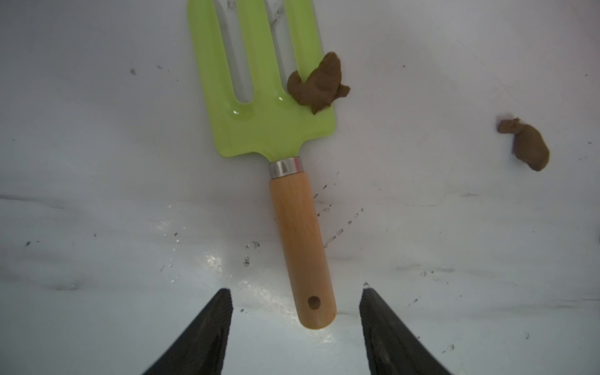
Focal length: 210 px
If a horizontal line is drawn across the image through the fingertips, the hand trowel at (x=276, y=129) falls above it.
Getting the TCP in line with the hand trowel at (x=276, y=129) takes 1 centimeter to the left and 6 centimeters up.
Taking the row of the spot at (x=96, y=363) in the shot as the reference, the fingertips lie above it.
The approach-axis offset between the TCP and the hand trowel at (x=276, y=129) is 6 centimeters.
